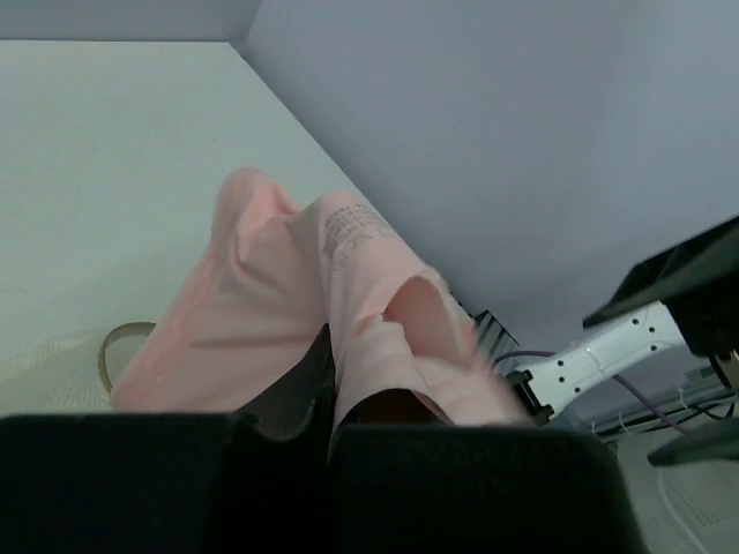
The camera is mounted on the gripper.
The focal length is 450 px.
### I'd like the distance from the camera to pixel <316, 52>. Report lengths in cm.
82.2 cm

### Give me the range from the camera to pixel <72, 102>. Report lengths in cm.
56.4 cm

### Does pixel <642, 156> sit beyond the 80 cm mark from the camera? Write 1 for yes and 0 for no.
0

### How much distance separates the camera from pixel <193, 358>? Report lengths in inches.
7.2 in

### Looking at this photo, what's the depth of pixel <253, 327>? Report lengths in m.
0.168 m

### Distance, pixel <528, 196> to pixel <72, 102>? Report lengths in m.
0.667 m

